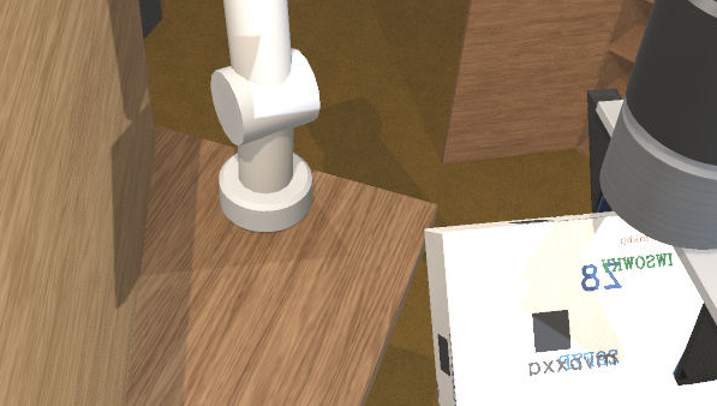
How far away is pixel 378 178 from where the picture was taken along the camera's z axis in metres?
2.17

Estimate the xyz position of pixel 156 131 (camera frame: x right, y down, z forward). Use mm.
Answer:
(-201, -71, 910)

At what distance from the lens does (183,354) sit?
2.388ft

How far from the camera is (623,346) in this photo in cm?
41.9

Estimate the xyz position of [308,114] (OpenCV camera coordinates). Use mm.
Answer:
(-42, -73, 759)

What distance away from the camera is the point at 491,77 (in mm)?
2047

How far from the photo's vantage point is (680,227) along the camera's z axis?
35.3cm

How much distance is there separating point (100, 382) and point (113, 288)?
7.7 cm

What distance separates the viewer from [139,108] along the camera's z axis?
785 millimetres

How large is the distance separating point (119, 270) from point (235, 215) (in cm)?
16.4

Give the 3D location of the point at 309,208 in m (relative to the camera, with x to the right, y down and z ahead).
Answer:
(-0.045, 0.005, 0.844)

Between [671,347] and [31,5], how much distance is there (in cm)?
33.3

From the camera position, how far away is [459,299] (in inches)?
15.99

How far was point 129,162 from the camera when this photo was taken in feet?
2.37

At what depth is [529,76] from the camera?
2.07 m
